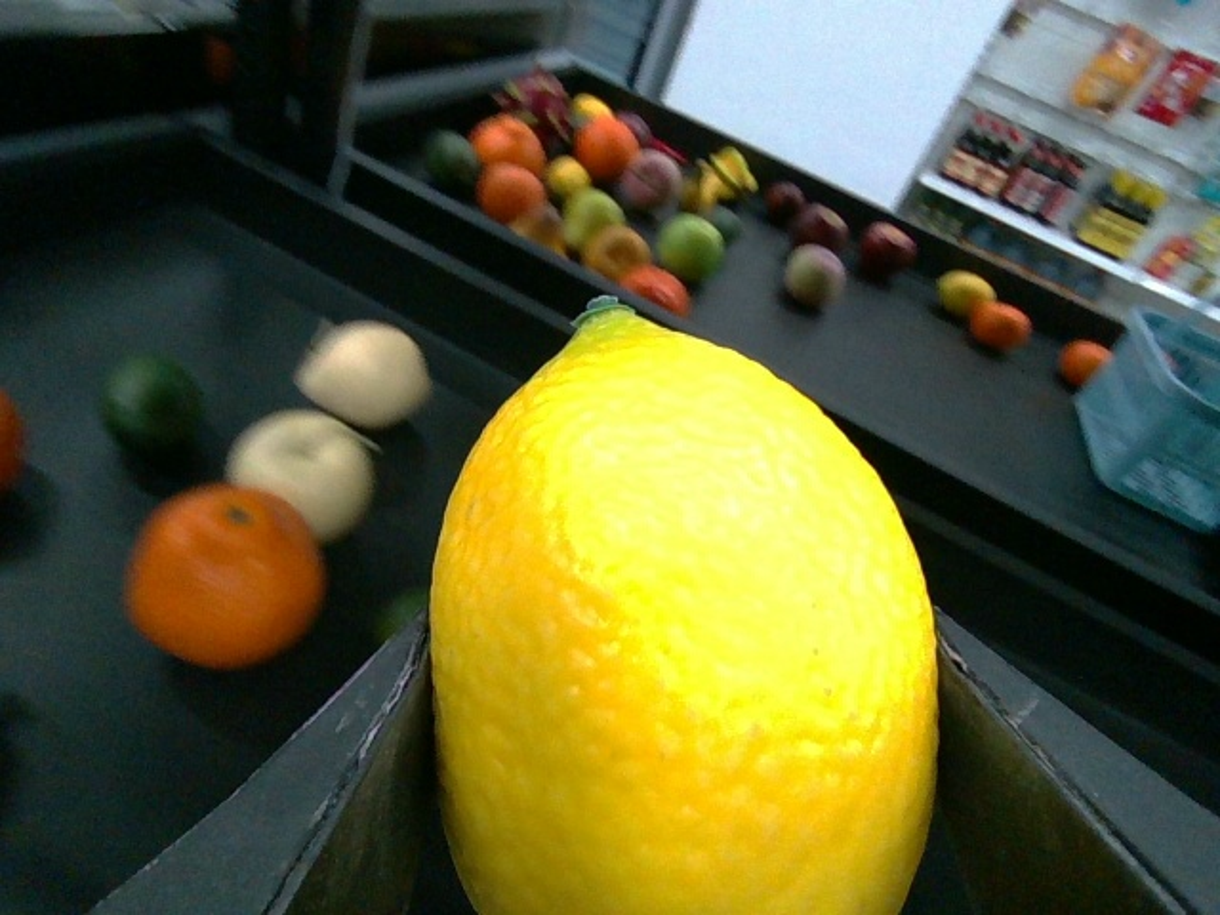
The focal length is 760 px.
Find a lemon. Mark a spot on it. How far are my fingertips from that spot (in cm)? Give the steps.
Where the fingertips would meet: at (670, 637), depth ≈ 10.0 cm
Lemon: at (687, 630), depth ≈ 7.0 cm
Forward = object depth - fingertip depth = 7.0 - 10.0 = -3.0 cm
Right of the fingertips ≈ -0.1 cm
Down from the fingertips ≈ -0.8 cm
Distance = √(forward² + right² + down²) = √((-3.0)² + (-0.1)² + (-0.8)²) = 3.1 cm
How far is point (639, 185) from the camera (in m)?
1.074
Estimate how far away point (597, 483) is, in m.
0.076
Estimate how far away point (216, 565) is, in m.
0.382
